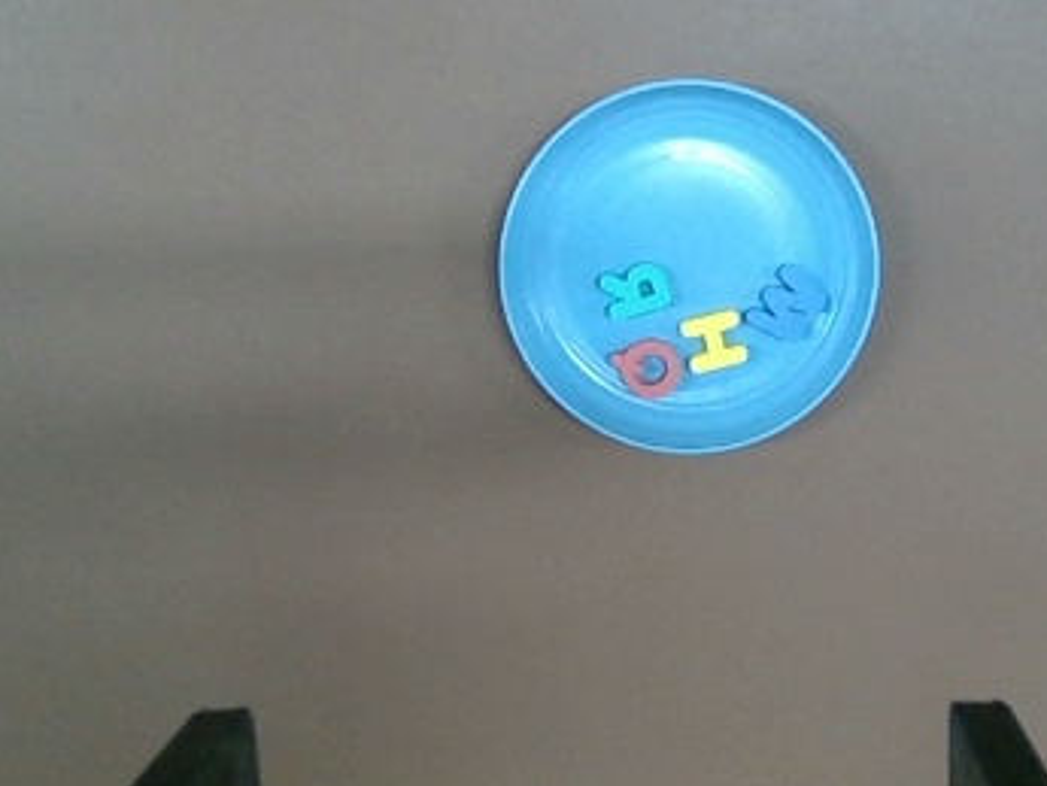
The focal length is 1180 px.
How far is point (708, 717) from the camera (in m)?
0.684
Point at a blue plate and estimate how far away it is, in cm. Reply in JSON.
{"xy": [687, 235], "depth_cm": 62.5}
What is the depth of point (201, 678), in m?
0.682
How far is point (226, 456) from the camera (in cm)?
65.7
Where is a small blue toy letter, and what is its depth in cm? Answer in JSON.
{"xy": [787, 311], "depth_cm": 62.8}
